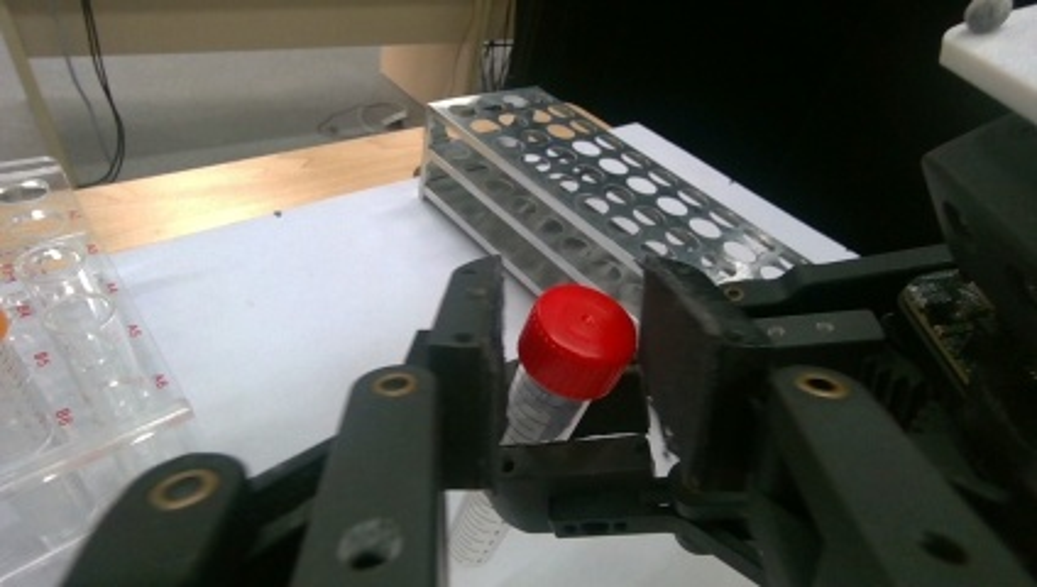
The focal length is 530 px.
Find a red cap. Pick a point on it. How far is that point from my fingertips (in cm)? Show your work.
Where the fingertips would meet: pixel (563, 328), depth ~ 11.4 cm
Red cap: pixel (578, 338), depth ~ 10.0 cm
Ahead = object depth - fingertip depth = 10.0 - 11.4 = -1.4 cm
Right of the fingertips ~ 0.2 cm
Down from the fingertips ~ 0.1 cm
Straight-line distance = sqrt(ahead**2 + right**2 + down**2) = sqrt((-1.4)**2 + 0.2**2 + 0.1**2) = 1.4 cm
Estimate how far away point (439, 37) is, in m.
1.66
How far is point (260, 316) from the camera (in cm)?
27.8
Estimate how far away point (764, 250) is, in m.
0.29
